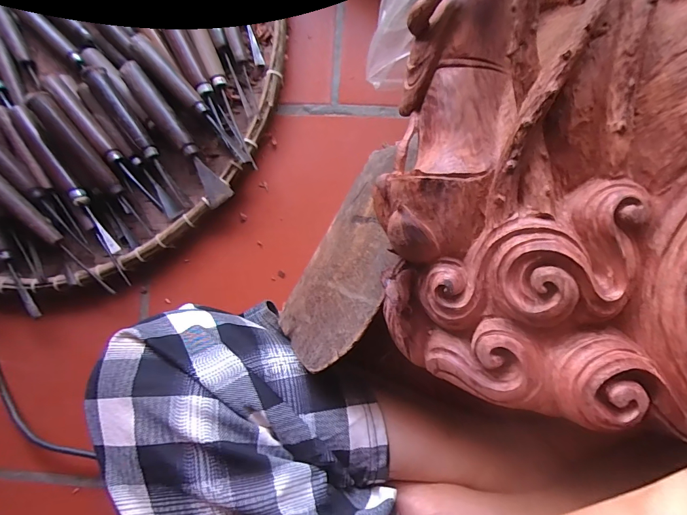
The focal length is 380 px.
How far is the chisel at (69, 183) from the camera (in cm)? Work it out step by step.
Edges: (10, 108), (119, 252)
Physical size ≈ 18.6 cm
Size in pixels = √((119 - 10)² + (252 - 108)²) = 181 px
Depth = focal length · physical size / size in pixels = 380 · 18.6 / 181 = 39.0 cm
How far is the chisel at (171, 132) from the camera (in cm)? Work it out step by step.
Edges: (126, 61), (223, 202)
Physical size ≈ 17.8 cm
Size in pixels = √((223 - 126)² + (202 - 61)²) = 171 px
Depth = focal length · physical size / size in pixels = 380 · 17.8 / 171 = 39.6 cm
